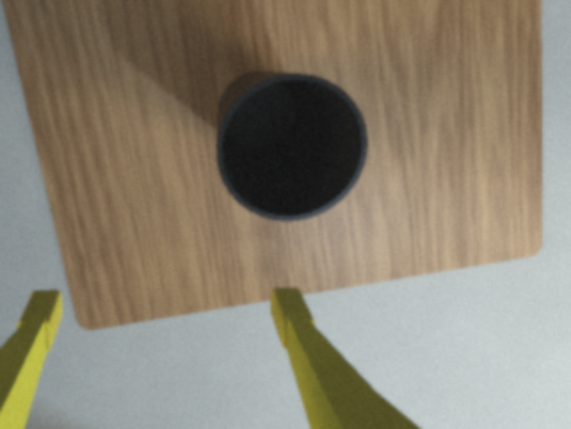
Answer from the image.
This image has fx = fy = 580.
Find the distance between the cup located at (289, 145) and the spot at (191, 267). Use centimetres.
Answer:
11 cm
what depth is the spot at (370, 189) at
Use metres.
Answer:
0.42 m
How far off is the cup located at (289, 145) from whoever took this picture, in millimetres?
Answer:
377 mm
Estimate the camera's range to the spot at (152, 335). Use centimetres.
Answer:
43 cm
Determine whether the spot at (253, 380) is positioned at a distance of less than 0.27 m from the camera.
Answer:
no
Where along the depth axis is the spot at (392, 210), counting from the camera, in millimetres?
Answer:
431 mm
